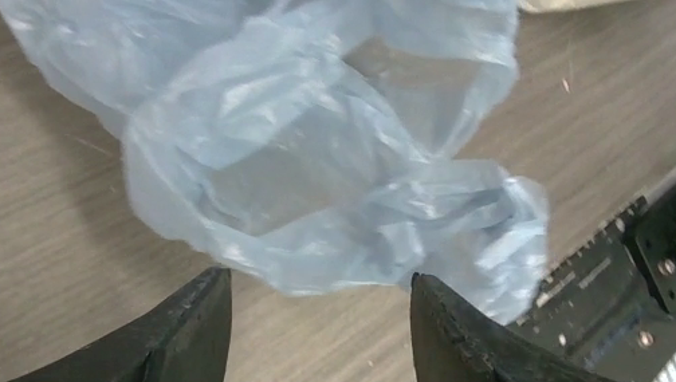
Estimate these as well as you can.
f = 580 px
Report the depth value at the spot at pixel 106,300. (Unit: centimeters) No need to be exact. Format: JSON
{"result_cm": 24}
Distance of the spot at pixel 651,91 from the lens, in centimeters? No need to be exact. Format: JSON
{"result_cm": 46}
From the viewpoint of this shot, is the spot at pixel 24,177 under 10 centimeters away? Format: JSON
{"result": false}
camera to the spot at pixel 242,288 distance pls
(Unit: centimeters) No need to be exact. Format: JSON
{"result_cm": 26}
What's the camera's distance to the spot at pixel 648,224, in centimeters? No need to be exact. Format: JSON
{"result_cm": 41}
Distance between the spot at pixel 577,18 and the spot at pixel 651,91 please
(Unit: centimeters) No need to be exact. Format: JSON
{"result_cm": 9}
